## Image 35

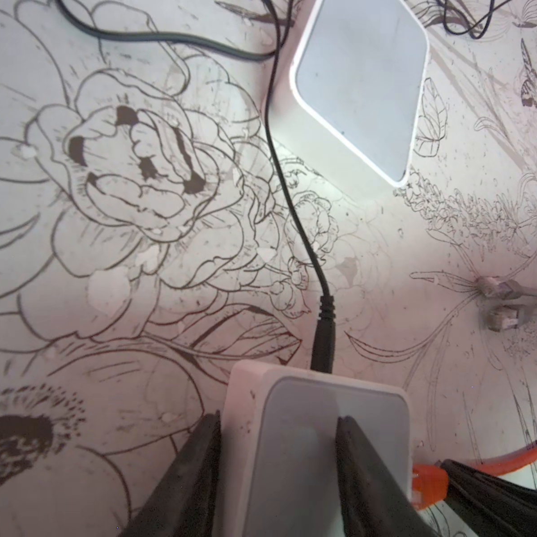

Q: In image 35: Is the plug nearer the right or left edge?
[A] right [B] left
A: A
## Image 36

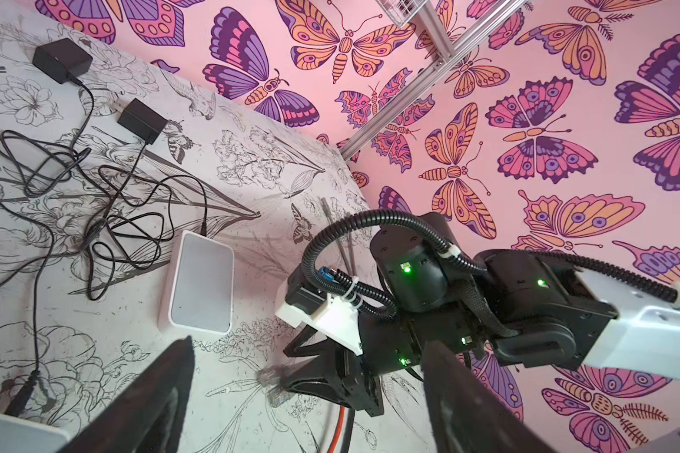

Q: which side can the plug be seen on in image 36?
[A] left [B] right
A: A
